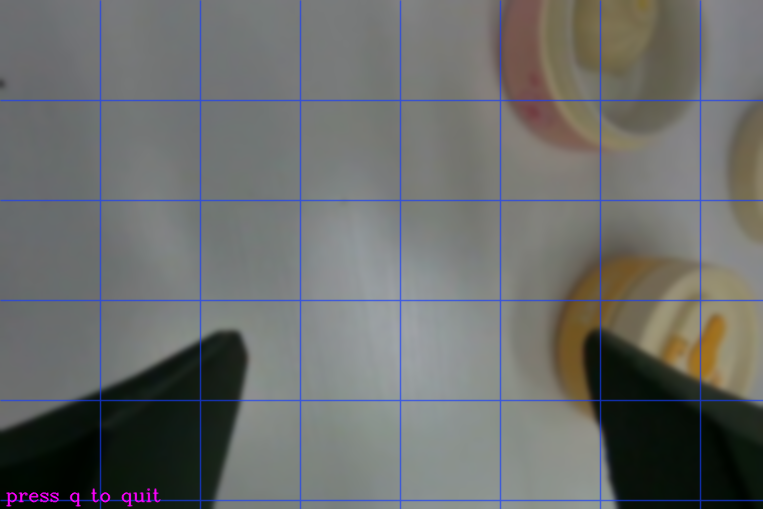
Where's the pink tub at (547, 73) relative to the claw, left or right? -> right
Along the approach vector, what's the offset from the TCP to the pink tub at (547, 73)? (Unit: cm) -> 19.2
